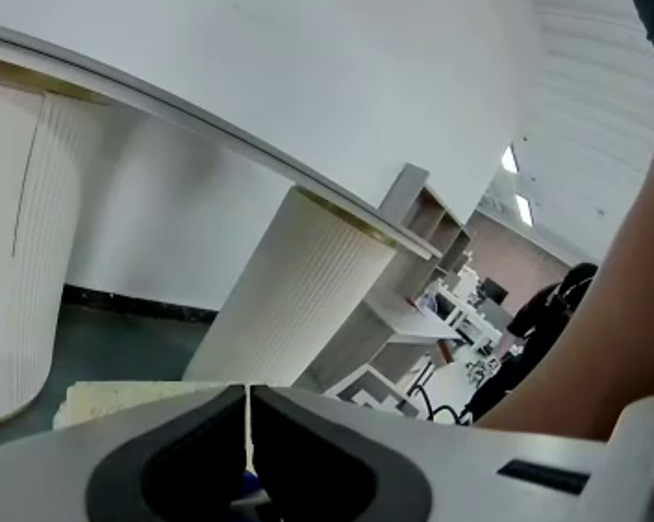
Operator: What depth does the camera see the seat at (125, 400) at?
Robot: Roughly 25.2 cm from the viewpoint.
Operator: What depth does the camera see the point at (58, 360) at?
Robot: Roughly 52.6 cm from the viewpoint.
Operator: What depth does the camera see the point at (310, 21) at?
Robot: Roughly 71.1 cm from the viewpoint.
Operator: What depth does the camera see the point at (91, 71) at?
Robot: Roughly 16.8 cm from the viewpoint.
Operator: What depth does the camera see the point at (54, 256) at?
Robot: Roughly 31.5 cm from the viewpoint.
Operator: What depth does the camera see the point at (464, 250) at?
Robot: Roughly 186.0 cm from the viewpoint.
